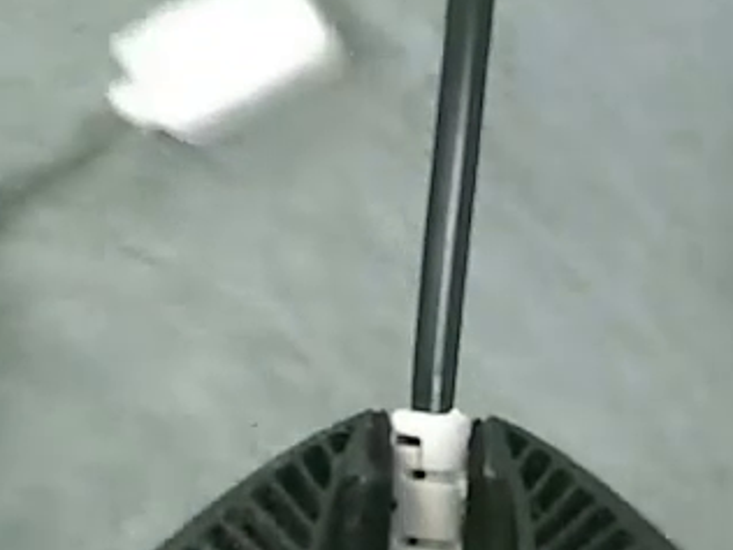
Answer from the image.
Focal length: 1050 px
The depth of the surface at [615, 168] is 297mm.
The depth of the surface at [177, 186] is 302mm.
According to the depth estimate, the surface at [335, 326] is 297mm from the camera.
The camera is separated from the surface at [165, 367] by 300mm.
